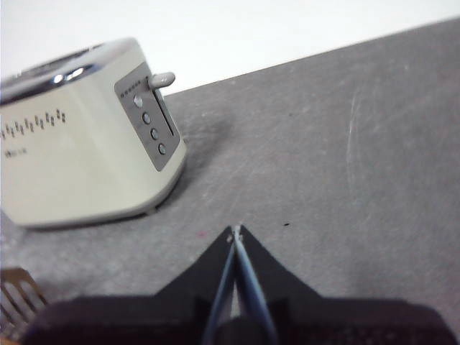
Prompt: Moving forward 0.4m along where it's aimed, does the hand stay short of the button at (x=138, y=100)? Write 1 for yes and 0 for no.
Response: 0

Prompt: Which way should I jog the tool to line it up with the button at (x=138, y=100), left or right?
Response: left

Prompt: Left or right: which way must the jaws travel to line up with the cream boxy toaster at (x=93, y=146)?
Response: left

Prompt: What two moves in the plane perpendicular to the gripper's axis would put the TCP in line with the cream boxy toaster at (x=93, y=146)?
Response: left: 0.147m; down: 0.026m

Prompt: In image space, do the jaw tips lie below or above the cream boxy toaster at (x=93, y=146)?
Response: below

